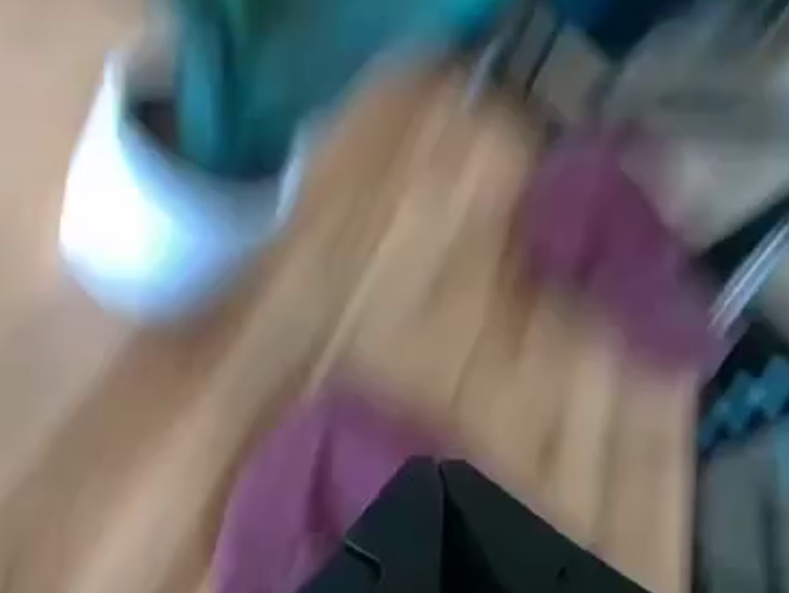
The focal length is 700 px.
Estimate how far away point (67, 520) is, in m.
0.278
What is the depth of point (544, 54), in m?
0.690
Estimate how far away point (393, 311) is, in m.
0.432
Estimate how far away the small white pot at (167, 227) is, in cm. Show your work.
True size ≈ 9.3 cm
Opposite edges: (74, 153), (254, 255)
Size in pixels = √((254 - 74)² + (255 - 153)²) = 207 px
Distance from the camera = focal length · true size / size in pixels = 700 · 9.3 / 207 = 31.4 cm
